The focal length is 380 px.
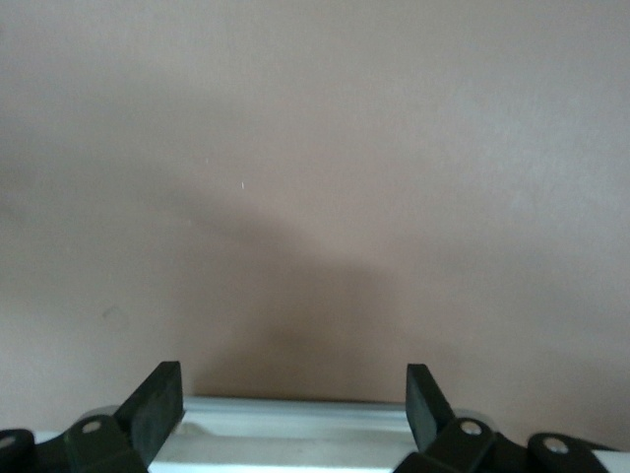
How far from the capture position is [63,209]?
0.337 meters

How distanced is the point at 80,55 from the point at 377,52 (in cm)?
23.4

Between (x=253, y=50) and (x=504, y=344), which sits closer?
(x=253, y=50)

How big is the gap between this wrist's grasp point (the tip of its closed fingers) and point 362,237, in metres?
0.189

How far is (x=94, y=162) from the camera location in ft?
1.061

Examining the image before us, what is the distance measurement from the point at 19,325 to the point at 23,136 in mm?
185

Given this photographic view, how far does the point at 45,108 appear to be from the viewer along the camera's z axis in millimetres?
312

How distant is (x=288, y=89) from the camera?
0.301 metres

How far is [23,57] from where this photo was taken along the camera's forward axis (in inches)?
11.87

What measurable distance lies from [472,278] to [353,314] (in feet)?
0.366

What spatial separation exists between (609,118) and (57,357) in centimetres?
54.4

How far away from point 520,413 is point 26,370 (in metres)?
0.505

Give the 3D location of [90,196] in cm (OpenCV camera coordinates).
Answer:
(-20.0, -3.9, 33.2)

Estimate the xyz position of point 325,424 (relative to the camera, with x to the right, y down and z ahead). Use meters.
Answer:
(0.007, 0.177, 0.367)

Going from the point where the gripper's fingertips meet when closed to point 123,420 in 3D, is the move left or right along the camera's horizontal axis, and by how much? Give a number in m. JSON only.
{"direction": "left", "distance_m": 0.048}

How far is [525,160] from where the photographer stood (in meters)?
0.310

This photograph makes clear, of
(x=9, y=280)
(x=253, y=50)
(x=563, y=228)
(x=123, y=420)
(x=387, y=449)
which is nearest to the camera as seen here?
(x=123, y=420)

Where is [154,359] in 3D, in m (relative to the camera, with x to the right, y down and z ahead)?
(-0.164, 0.118, 0.378)

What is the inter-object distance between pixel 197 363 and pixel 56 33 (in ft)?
1.007

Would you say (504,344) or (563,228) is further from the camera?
(504,344)

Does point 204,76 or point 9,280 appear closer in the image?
point 204,76

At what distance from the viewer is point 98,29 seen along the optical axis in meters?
0.293

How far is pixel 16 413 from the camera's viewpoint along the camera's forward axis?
1.322 ft

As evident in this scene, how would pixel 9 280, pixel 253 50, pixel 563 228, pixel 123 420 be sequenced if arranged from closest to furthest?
pixel 123 420 → pixel 253 50 → pixel 563 228 → pixel 9 280

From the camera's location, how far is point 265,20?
288 mm

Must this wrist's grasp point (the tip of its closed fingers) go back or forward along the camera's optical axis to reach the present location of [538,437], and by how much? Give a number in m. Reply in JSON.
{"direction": "back", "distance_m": 0.064}

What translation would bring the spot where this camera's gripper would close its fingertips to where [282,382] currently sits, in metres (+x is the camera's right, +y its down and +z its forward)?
(-0.026, 0.080, 0.217)
